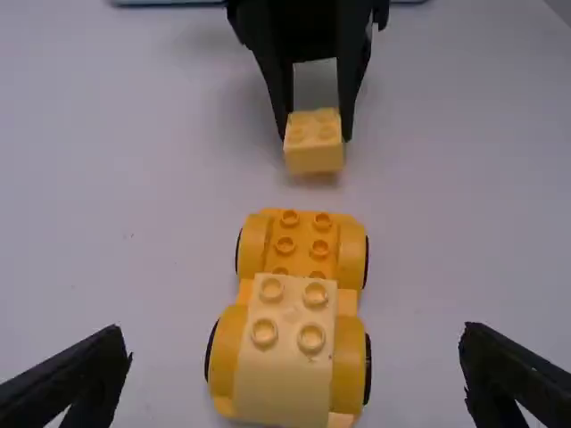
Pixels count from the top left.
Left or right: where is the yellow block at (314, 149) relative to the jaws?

Right

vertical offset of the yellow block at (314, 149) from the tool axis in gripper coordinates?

0.022 m up

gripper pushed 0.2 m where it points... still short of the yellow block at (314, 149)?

Nope

